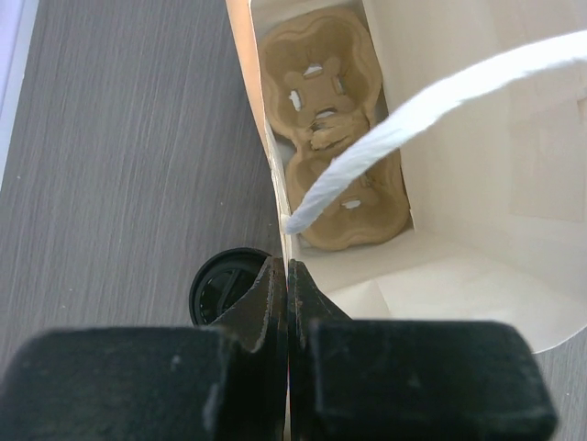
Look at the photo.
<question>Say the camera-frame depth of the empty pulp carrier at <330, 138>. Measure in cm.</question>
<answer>32.8cm.</answer>
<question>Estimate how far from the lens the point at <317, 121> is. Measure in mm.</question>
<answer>335mm.</answer>
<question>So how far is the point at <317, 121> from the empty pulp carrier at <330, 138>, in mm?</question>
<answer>22mm.</answer>
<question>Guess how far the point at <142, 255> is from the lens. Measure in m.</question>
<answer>0.396m.</answer>
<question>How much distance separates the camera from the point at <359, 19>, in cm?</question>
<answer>31.4cm.</answer>
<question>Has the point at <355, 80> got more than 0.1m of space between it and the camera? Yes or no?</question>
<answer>Yes.</answer>
